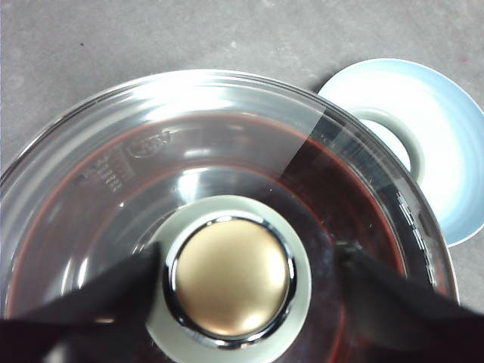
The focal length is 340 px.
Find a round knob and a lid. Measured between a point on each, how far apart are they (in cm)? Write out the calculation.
Round knob: pixel (232, 268), depth ≈ 11.7 cm
Lid: pixel (169, 158), depth ≈ 20.9 cm
Gap across the image ≈ 6.1 cm
Depth gap = 20.9 - 11.7 = 9.2 cm
Straight-line distance = √(gap across the image² + depth gap²) = √(6.1² + 9.2²) = 11.0 cm
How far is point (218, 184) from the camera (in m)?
0.22
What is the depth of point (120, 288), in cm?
9.8
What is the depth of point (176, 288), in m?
0.11
